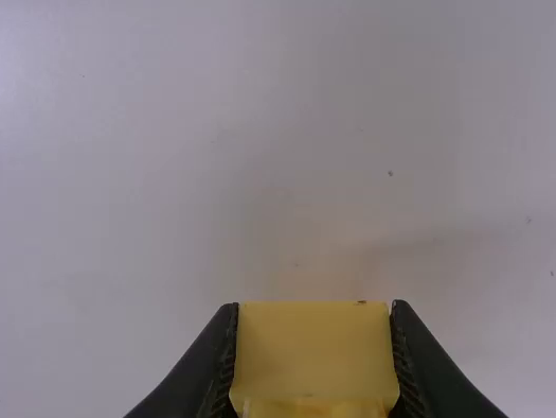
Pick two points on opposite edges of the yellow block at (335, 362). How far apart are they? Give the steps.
Physical span ≈ 3.1 cm
Edge pixels: (235, 362), (392, 362)
Span in the image = 392 - 235 = 157 px
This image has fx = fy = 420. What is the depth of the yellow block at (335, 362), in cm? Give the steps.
Distance = focal length · physical span / span in the image = 420 · 3.1 / 157 = 8.3 cm
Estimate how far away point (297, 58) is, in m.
0.102
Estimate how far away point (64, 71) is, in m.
0.105
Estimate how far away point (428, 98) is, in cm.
10.3
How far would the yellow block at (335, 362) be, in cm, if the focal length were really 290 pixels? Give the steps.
Distance = focal length · physical span / span in the image = 290 · 3.1 / 157 = 5.7 cm
